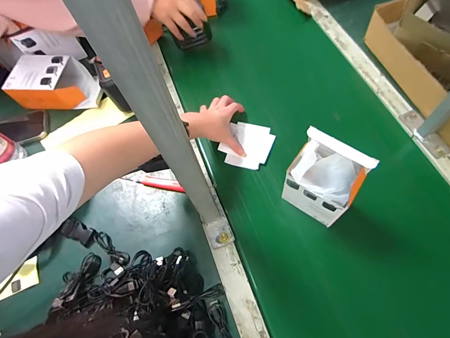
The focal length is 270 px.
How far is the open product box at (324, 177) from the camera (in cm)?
40.0
